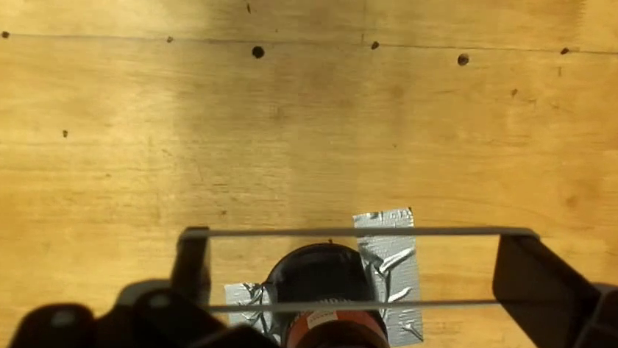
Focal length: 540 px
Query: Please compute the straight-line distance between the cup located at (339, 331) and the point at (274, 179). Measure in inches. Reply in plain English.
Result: Best guess: 5.6 inches.
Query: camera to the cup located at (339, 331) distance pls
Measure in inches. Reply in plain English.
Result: Maybe 13.7 inches.
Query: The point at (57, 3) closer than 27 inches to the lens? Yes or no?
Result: Yes.
